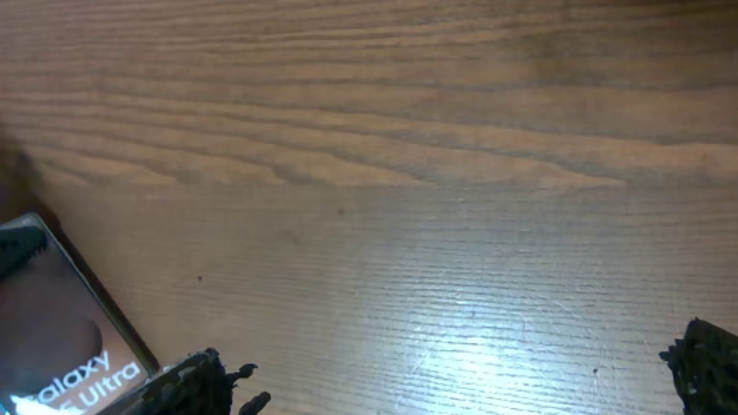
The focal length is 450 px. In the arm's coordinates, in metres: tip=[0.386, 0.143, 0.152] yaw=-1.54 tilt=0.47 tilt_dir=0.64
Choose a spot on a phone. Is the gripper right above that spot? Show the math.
Phone: at (76, 360)
Spot straight below the gripper: (520, 265)
Gap right in the picture ≈ -0.315 m
Gap up in the picture ≈ -0.082 m
Picture right, in the arm's axes = (cos(yaw), sin(yaw)) = (cos(-1.54), sin(-1.54)) = (0.031, -1.000)
Picture up, in the arm's axes = (-sin(yaw), cos(yaw)) = (1.000, 0.031)
Move = gap right · picture right + gap up · picture up = -0.315 · (0.031, -1.000) + (-0.082) · (1.000, 0.031) = (-0.092, 0.312) m
Target = tip + move = (0.386, 0.143) + (-0.092, 0.312) = (0.294, 0.455) m
Distance to move = √((-0.092)² + 0.312²) = 0.325 m
Lined up (within 0.02 m)? 0.325 ≥ 0.02, so no
